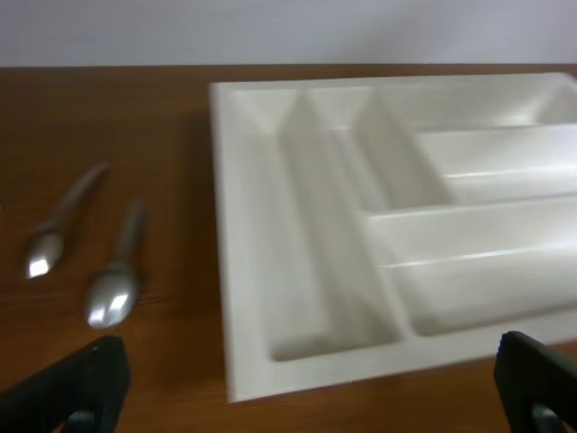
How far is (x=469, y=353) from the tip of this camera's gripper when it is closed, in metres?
0.13

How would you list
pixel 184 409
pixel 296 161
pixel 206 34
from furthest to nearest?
1. pixel 206 34
2. pixel 296 161
3. pixel 184 409

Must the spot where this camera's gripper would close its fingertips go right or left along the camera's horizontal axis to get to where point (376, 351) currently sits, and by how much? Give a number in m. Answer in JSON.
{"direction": "right", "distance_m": 0.038}

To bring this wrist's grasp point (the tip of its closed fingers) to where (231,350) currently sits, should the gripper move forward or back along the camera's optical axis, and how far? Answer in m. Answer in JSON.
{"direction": "forward", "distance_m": 0.096}

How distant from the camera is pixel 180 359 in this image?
24.2 cm

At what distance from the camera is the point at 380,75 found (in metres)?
0.56

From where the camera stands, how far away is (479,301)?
0.27m

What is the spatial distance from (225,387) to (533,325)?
0.585ft

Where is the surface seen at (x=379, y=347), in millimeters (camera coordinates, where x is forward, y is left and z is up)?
(191, -45, -65)

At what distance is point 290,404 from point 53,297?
17.6cm

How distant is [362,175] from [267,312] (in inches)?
6.89

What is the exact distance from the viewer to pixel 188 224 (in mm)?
329

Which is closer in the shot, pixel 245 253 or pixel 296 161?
pixel 245 253

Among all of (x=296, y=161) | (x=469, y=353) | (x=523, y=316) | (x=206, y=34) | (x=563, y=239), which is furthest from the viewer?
(x=206, y=34)

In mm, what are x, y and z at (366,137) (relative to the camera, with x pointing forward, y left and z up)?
(423, -85, 86)

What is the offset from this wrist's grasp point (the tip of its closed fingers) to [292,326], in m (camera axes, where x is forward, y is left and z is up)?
(0.162, 0.002, -0.038)

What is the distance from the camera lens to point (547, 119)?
1.544 feet

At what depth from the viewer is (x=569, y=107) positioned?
446 millimetres

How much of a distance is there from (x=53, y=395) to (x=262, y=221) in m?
0.26

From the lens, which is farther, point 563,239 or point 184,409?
point 563,239

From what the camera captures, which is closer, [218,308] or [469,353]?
[469,353]

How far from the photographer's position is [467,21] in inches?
22.29

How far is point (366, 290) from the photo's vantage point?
9.72 inches

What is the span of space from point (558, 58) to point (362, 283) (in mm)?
632

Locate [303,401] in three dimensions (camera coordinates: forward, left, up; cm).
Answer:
(22.2, -0.9, -10.6)

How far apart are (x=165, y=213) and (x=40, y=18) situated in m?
0.37

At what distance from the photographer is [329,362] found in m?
0.18
